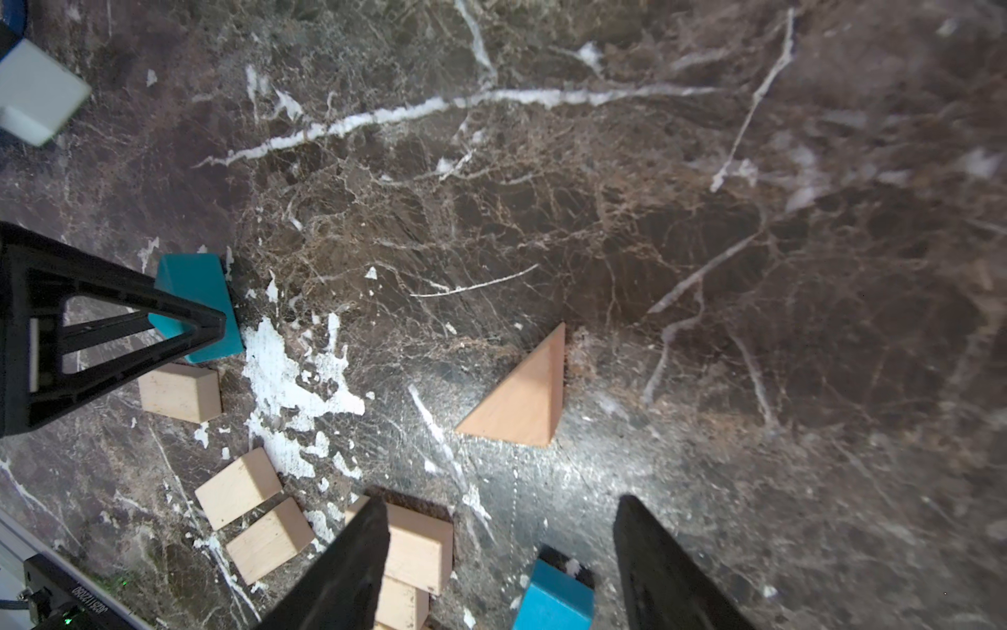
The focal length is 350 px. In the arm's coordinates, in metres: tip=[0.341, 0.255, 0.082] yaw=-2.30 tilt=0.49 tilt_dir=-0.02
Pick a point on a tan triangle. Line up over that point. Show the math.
Tan triangle: at (515, 414)
Where the gripper would land: (538, 449)
Offset right in the picture ≈ -0.009 m
Offset up in the picture ≈ 0.013 m
Picture right, in the arm's axes = (cos(yaw), sin(yaw)) = (cos(-2.30), sin(-2.30)) = (-0.666, -0.746)
Picture up, in the arm's axes = (-sin(yaw), cos(yaw)) = (0.746, -0.666)
Move = offset right · picture right + offset up · picture up = -0.009 · (-0.666, -0.746) + 0.013 · (0.746, -0.666) = (0.016, -0.002) m
New position = tip + move = (0.341, 0.255) + (0.016, -0.002) = (0.357, 0.253) m
Length of the move = √(0.016² + (-0.002)²) = 0.016 m
Lined up before moving (within 0.02 m)? 0.016 < 0.02, so yes
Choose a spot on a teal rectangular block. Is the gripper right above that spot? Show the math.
Teal rectangular block: at (557, 605)
Where the gripper would land: (538, 449)
Offset right in the picture ≈ 0.005 m
Offset up in the picture ≈ -0.075 m
Picture right, in the arm's axes = (cos(yaw), sin(yaw)) = (cos(-2.30), sin(-2.30)) = (-0.666, -0.746)
Picture up, in the arm's axes = (-sin(yaw), cos(yaw)) = (0.746, -0.666)
Move = offset right · picture right + offset up · picture up = 0.005 · (-0.666, -0.746) + (-0.075) · (0.746, -0.666) = (-0.059, 0.046) m
New position = tip + move = (0.341, 0.255) + (-0.059, 0.046) = (0.282, 0.301) m
Length of the move = √((-0.059)² + 0.046²) = 0.075 m
Lined up (within 0.02 m)? 0.075 ≥ 0.02, so no
